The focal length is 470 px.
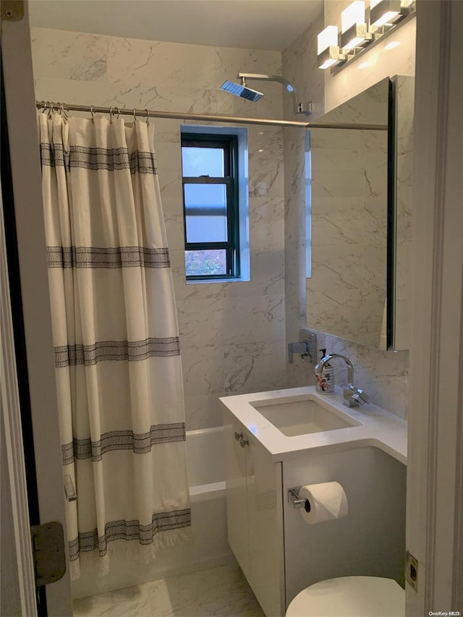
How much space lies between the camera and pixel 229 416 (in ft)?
6.76

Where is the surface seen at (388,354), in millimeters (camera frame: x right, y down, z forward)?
(656, 194, 1962)

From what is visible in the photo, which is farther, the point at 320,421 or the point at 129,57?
the point at 129,57

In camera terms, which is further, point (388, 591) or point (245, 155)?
point (245, 155)

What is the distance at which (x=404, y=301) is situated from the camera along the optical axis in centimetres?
178

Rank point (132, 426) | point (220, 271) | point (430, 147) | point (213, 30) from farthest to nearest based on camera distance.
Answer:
point (220, 271) → point (213, 30) → point (132, 426) → point (430, 147)

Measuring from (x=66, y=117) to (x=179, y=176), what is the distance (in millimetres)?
832

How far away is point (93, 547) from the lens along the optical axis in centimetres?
199

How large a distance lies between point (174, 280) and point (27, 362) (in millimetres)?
2031

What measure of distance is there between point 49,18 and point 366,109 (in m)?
1.61

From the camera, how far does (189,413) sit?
9.21ft

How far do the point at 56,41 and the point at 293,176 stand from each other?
1.43 metres

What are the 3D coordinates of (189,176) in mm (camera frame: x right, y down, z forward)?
(-256, -816, 2889)

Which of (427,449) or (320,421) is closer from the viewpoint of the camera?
(427,449)

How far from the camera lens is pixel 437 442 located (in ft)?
2.35

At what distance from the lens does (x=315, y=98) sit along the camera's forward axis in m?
2.40

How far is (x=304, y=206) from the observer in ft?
8.45

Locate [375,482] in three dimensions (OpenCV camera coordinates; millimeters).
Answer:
(534, 645, 1741)

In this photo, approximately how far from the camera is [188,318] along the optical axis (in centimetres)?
275

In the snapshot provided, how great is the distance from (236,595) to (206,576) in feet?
0.62

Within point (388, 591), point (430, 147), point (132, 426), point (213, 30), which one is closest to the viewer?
point (430, 147)

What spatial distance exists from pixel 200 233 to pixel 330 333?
44.9 inches

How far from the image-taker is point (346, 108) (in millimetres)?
2006
